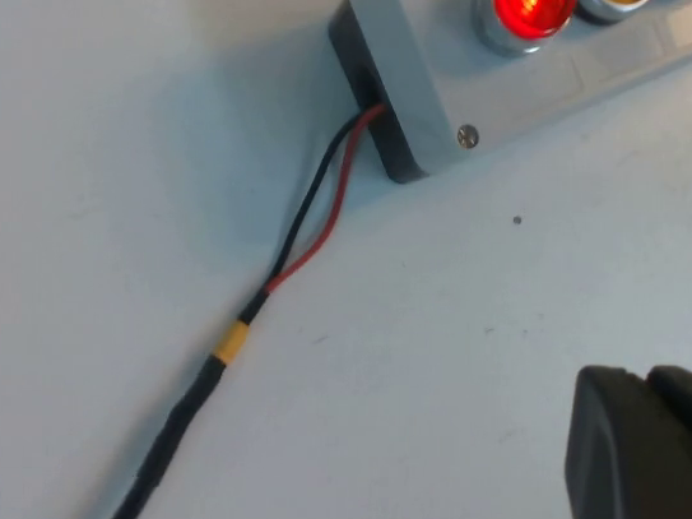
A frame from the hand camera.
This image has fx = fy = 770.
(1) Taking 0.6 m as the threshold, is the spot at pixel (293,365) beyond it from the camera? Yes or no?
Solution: No
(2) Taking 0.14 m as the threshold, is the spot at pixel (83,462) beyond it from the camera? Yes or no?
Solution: Yes
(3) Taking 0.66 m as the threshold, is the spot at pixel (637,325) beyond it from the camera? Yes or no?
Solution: No
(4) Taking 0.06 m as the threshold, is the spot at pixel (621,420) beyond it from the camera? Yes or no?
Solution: Yes
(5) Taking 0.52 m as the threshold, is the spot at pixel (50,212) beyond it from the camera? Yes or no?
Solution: No
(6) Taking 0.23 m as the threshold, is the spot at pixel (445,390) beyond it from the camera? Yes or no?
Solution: Yes
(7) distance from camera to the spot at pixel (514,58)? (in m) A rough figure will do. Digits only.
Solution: 0.24
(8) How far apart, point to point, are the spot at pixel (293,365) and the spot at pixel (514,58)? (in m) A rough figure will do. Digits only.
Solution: 0.13
